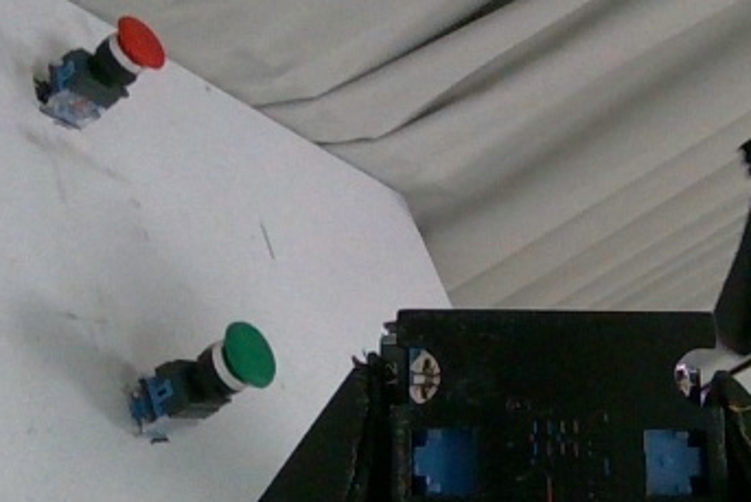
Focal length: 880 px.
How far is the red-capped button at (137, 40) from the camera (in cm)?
51.1
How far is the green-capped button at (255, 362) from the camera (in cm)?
48.7
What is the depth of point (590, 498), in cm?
8.2
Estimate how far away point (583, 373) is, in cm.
8.6
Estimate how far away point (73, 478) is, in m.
0.40
